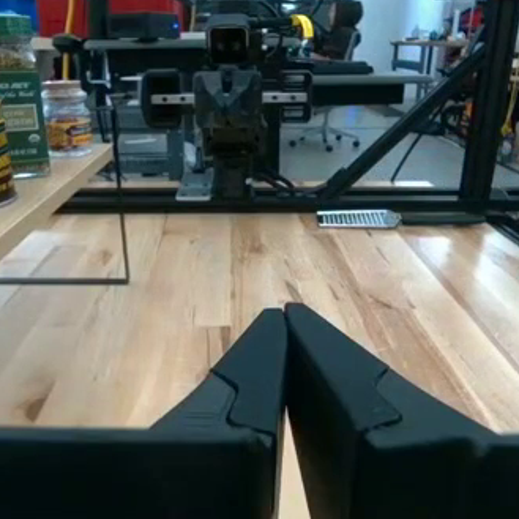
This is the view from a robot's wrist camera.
Would pulling the dark-lidded jar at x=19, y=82 to the left bring it closer to the centre of the photo?
=> no
Gripper shoves the dark-lidded jar sideways, camera view: which way does it go, right or left?
=> left
